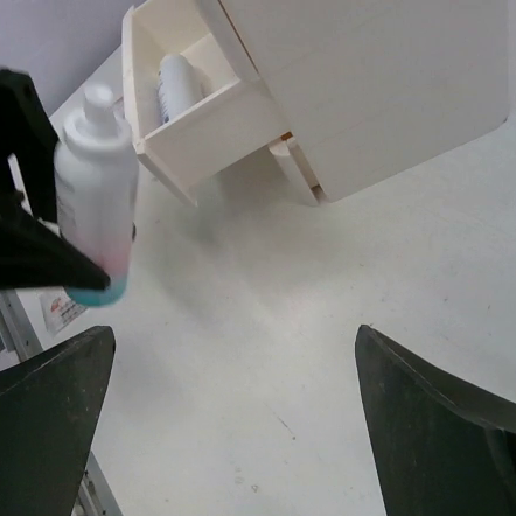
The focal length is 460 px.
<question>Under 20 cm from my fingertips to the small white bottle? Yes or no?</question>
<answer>No</answer>
